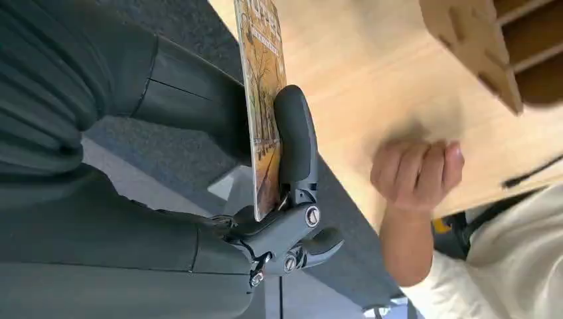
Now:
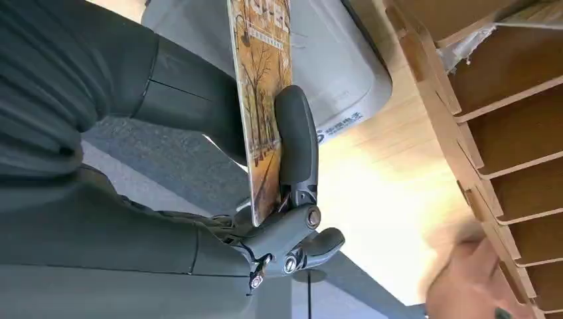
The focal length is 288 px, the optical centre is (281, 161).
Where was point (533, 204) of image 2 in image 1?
out of view
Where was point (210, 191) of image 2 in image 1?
[181, 170]
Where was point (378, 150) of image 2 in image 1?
[360, 14]
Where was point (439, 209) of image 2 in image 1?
[411, 97]
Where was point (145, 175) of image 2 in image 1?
[111, 151]
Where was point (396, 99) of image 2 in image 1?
out of view
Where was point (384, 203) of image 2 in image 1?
[363, 86]
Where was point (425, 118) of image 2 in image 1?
out of view
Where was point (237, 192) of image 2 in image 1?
[208, 170]
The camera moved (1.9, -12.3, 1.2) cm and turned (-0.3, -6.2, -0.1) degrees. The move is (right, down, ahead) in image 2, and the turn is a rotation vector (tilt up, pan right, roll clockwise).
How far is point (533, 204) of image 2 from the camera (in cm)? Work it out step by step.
Match in image 1: out of view, so can't triangulate
Depth ≈ 11.6 cm
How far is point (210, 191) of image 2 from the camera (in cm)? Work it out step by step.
Match in image 1: (181, 170)
Lens distortion: small
With the camera's turn undone = (181, 170) rotated by (0.3, 6.2, 0.1) degrees = (215, 168)
Shift in y = 168 - 191 = -23 px
Pixels from centre = 168 - 161 = 7 px
Depth = (focal length · move down - pixels from centre · move ahead) / shift = (288 · (-12.3) - 7 · 1.2) / (-23) = (-3542.4 - 8.4) / (-23) = -3550.8 / (-23) = 154.4 cm
